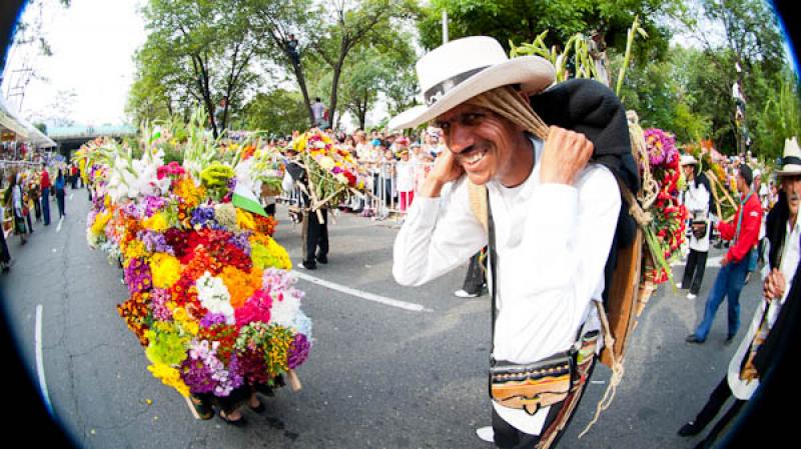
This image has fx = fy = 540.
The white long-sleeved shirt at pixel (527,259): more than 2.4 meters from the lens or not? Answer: no
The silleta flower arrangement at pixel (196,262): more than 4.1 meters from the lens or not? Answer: no
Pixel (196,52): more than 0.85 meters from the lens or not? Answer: yes
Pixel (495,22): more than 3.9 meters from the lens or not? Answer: no
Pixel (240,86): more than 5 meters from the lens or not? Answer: no
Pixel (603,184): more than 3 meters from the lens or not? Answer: no
